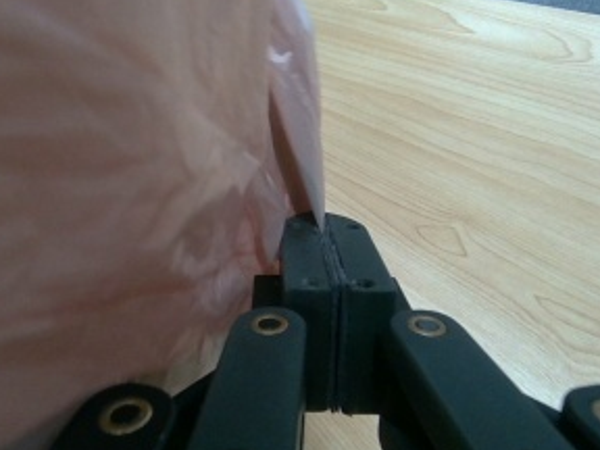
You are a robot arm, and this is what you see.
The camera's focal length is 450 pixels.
| the surface at (361, 403) z-depth | 8.2 cm. |
| Distance (the surface at (480, 244), the surface at (376, 65)) | 17.5 cm. |
| the surface at (480, 363) / the surface at (486, 201) distance | 21.1 cm. |
| the surface at (357, 105) / the surface at (361, 403) distance | 27.6 cm. |
| closer to viewer the surface at (480, 244) vs the surface at (357, 105) | The surface at (480, 244). |
